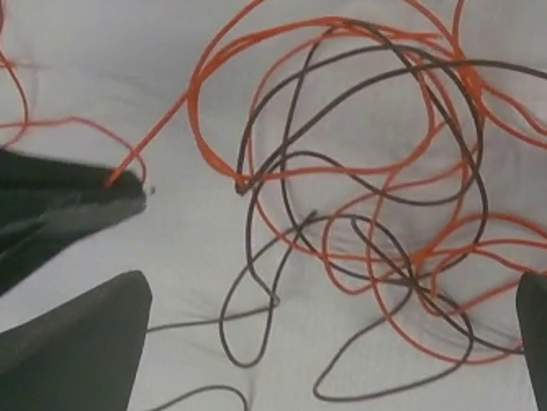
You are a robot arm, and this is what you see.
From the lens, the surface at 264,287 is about 29.9 cm away.
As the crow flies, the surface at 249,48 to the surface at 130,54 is 7.4 cm.
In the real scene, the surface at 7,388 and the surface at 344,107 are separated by 19.7 cm, point to point.
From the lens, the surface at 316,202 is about 27.8 cm away.
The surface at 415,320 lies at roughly 25.8 cm from the camera.
